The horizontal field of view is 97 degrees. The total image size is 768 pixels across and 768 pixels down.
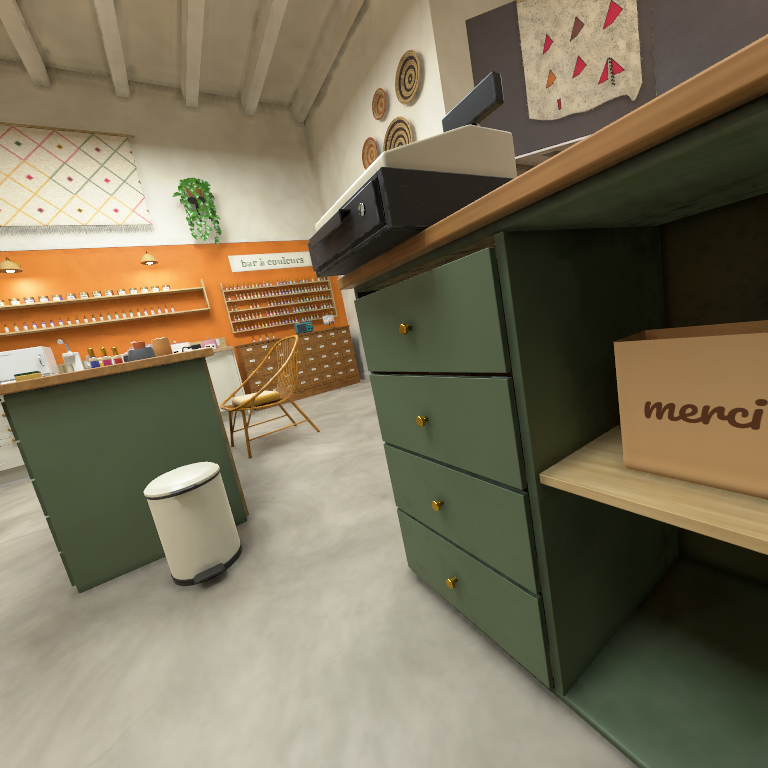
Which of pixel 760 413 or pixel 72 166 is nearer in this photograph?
pixel 760 413

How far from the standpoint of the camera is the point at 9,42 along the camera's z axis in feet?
10.92

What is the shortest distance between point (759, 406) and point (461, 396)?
382 millimetres

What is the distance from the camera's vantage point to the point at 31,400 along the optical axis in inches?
46.95

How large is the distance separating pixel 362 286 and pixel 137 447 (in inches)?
45.94

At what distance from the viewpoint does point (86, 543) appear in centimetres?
128.5

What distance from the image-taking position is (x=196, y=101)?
4.27 meters

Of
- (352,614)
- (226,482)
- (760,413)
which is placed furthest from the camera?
(226,482)

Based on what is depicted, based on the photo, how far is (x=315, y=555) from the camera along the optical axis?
1231 mm

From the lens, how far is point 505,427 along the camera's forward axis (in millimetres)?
570

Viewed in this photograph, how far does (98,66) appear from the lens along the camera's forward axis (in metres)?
3.76

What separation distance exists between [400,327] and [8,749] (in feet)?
4.23

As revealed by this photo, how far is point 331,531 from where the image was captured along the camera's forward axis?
4.477ft

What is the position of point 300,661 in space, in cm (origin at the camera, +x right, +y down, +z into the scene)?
(-20.6, 68.3, 83.0)

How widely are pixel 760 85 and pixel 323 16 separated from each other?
17.110 ft

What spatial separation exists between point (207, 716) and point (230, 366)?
3.85 m

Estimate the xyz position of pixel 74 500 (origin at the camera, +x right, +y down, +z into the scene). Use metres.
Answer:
(-1.159, 0.436, 1.262)

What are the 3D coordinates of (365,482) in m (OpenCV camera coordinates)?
(-0.096, 0.511, 1.749)

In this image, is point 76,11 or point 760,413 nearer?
point 760,413

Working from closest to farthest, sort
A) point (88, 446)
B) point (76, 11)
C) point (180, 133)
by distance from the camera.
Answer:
point (88, 446), point (76, 11), point (180, 133)

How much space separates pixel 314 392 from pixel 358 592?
4089 millimetres

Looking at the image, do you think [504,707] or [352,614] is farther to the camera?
[352,614]

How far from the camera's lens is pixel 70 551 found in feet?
4.14
